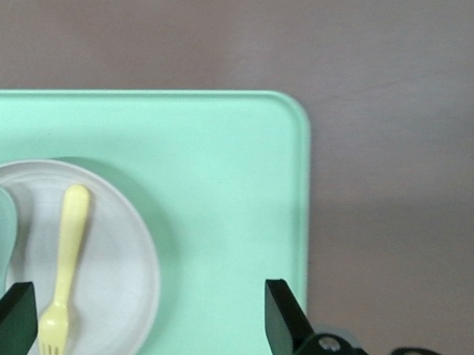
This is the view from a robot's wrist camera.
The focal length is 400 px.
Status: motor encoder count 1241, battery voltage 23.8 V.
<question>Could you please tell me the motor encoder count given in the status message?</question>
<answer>1241</answer>
<question>How far is it from the fingertips to the plate at 115,257? (Unit: mm)</question>
<answer>194 mm</answer>
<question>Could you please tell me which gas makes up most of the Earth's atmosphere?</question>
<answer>Nitrogen</answer>
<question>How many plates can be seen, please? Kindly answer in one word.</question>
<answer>One</answer>
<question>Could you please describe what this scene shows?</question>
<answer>A mint green tray with rounded corners rests on a plain brownish-grey surface. On it is a white plate holding a pale yellow fork and part of a light green item that is cut off by the left edge. Black gripper parts are visible along the bottom of the picture.</answer>
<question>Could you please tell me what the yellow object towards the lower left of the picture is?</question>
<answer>A fork</answer>
